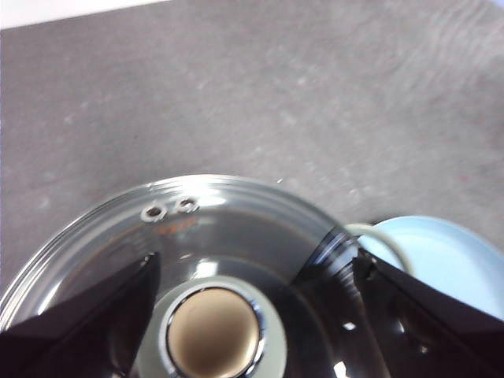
The forward offset of the knob at <214, 335> from the gripper's fingertips along the gripper's axis is 0.7 in.
The horizontal offset in the image from the tool tip to the knob at <214, 335> is 0.8 in left.
